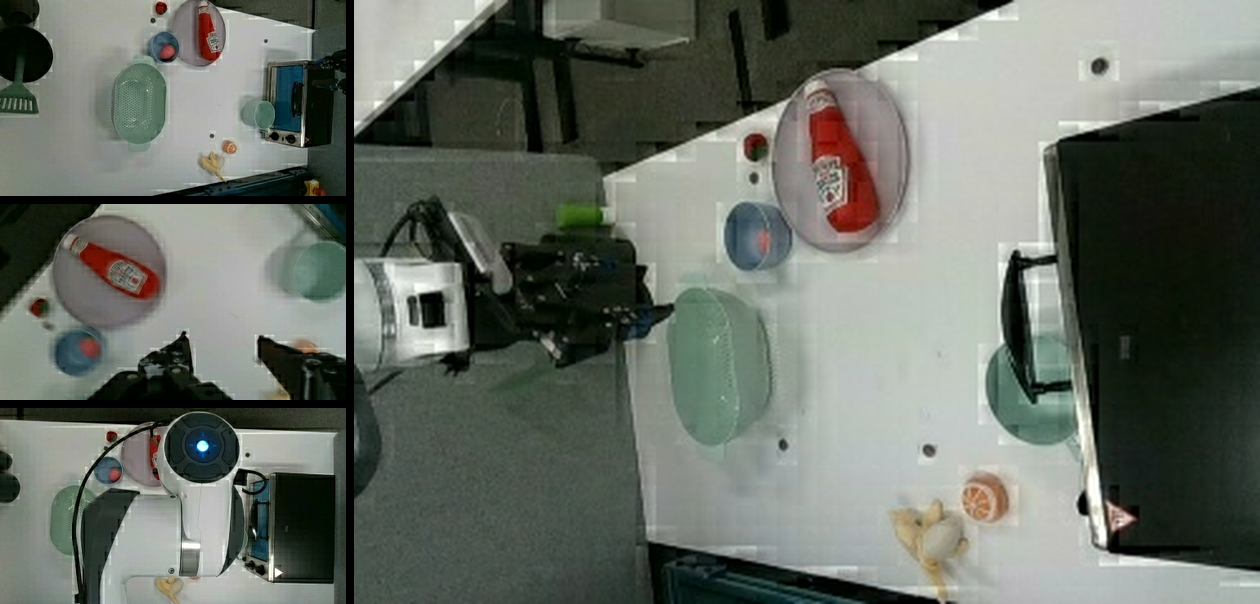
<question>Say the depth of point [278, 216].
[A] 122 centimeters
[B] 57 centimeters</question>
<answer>B</answer>
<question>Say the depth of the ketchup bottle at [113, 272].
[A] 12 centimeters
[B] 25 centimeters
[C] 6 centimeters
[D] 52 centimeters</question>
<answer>D</answer>
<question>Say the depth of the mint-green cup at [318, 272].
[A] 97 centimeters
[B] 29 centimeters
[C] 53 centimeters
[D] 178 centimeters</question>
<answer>C</answer>
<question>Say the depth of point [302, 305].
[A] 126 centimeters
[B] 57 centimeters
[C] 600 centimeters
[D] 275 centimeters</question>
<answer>B</answer>
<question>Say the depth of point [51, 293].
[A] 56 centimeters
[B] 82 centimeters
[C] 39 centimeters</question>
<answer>A</answer>
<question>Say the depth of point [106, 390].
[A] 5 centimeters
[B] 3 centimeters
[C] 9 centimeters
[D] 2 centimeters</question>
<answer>C</answer>
